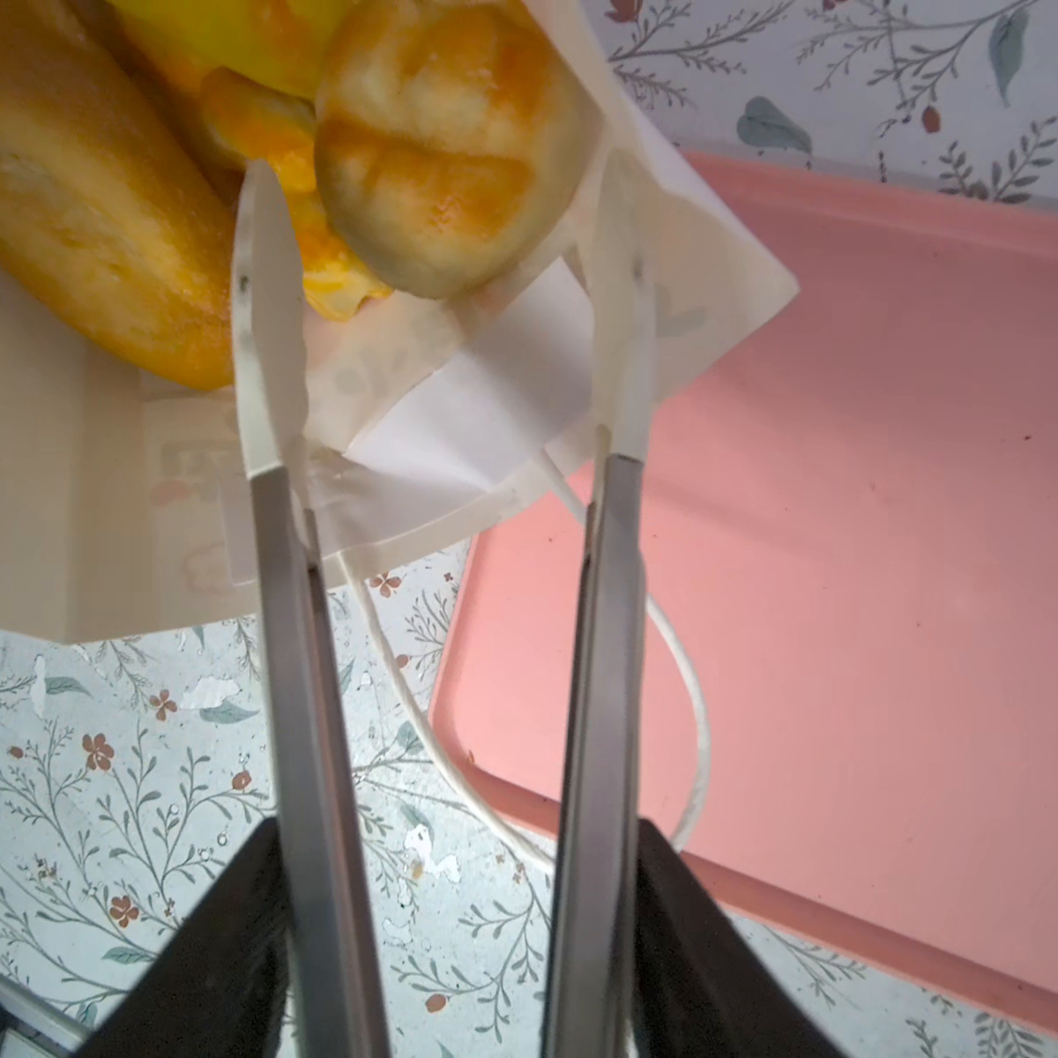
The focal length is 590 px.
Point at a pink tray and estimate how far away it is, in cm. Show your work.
Position in the image: (979, 531)
Edges: (977, 204), (977, 1002)
Size in pixels = 1002 - 204 = 798 px
Actual size ≈ 28.8 cm
Distance = focal length × actual size / size in pixels = 590 × 28.8 / 798 = 21.3 cm
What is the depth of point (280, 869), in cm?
7.9
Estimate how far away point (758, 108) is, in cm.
24.4
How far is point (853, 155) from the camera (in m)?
0.237
